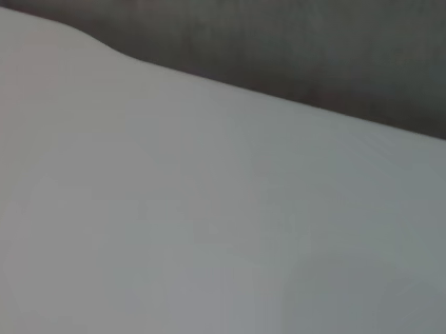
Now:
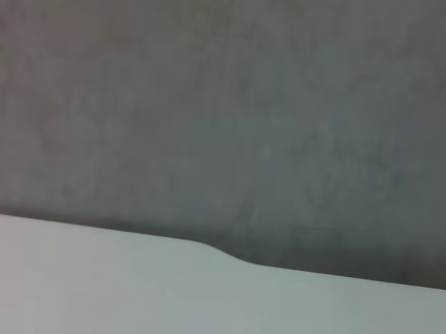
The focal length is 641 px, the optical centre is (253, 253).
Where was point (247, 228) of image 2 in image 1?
[131, 17]
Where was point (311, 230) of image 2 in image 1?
[208, 30]
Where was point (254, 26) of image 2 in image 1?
out of view
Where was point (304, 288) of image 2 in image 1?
[189, 89]
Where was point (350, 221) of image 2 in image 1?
[254, 24]
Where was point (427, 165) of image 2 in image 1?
out of view
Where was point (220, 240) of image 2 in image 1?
[99, 31]
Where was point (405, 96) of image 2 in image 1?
out of view
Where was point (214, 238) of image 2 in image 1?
[91, 27]
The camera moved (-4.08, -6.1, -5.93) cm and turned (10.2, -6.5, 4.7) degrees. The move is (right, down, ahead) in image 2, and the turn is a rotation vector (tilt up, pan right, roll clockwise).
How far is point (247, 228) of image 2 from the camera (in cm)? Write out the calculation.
Same point in image 1: (131, 17)
Lens distortion: small
Without the rotation = (131, 17) rotated by (-10.2, 6.5, -4.7) degrees = (196, 150)
Parallax in y = 150 − 228 = -78 px
Pixels from centre = 150 − 253 = -103 px
Depth = (focal length × move down − pixels from centre × move ahead) ÷ parallax = (641 × (-6.1) − (-103) × (-5.93)) ÷ (-78) = (-3910.1 − 610.79) ÷ (-78) = -4520.89 ÷ (-78) = 58.0 cm
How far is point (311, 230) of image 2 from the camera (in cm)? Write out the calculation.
Same point in image 1: (208, 30)
Lens distortion: small
Without the rotation = (208, 30) rotated by (-10.2, 6.5, -4.7) degrees = (269, 153)
Parallax in y = 153 − 230 = -77 px
Pixels from centre = 153 − 253 = -100 px
Depth = (focal length × move down − pixels from centre × move ahead) ÷ parallax = (641 × (-6.1) − (-100) × (-5.93)) ÷ (-77) = (-3910.1 − 593) ÷ (-77) = -4503.1 ÷ (-77) = 58.5 cm
